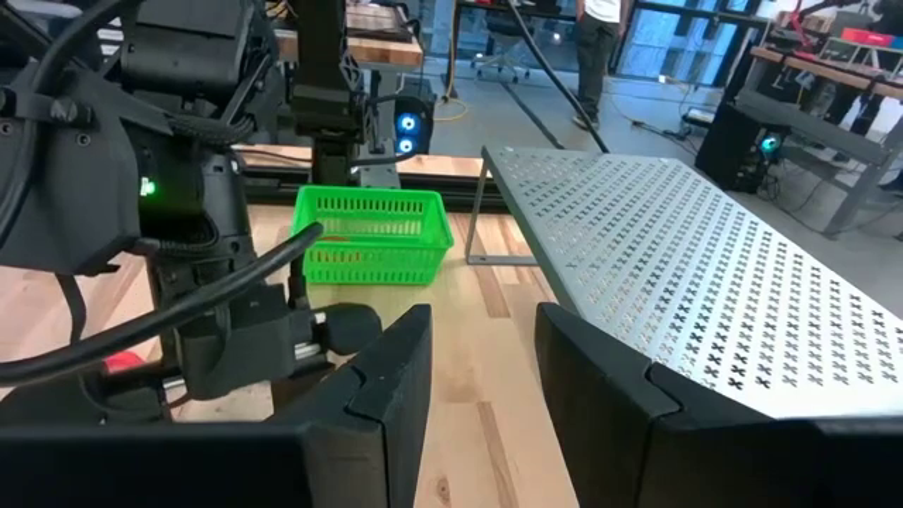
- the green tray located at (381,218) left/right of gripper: left
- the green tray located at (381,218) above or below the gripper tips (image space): above
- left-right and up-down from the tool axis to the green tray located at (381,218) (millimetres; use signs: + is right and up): (-89, -91)
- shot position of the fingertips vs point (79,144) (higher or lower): lower
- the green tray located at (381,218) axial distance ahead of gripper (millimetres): 410
